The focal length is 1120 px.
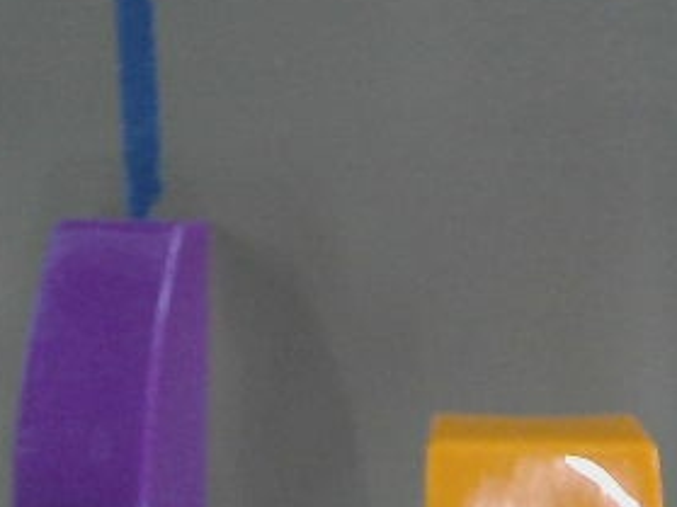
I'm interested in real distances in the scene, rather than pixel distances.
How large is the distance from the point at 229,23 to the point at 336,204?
0.053 meters

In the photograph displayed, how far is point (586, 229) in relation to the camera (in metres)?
0.263

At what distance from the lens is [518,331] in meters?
0.268

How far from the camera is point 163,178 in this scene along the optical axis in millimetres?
285

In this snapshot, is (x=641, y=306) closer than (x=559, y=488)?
No

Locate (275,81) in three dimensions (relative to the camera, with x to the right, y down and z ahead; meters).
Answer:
(-0.016, -0.042, 0.277)

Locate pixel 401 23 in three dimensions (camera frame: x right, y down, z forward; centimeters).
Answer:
(1.5, -5.6, 26.9)

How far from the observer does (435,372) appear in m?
0.273

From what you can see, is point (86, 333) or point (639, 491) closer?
point (639, 491)

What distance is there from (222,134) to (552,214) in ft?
0.275

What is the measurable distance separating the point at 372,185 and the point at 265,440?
0.068 metres

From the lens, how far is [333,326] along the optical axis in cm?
27.8

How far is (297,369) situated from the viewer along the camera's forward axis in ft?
0.922

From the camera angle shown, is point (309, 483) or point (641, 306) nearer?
point (641, 306)

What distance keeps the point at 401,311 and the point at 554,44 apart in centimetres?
7.4

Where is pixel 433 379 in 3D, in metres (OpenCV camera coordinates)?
(0.023, 0.030, 0.274)

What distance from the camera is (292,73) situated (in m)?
0.276

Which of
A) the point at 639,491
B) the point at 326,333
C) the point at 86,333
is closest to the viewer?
the point at 639,491

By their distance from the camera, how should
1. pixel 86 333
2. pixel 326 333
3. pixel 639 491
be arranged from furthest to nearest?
pixel 326 333 → pixel 86 333 → pixel 639 491

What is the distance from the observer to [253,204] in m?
0.281

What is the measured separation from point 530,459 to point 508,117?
129 mm

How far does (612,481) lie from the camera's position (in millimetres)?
150

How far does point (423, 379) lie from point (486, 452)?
0.398 ft
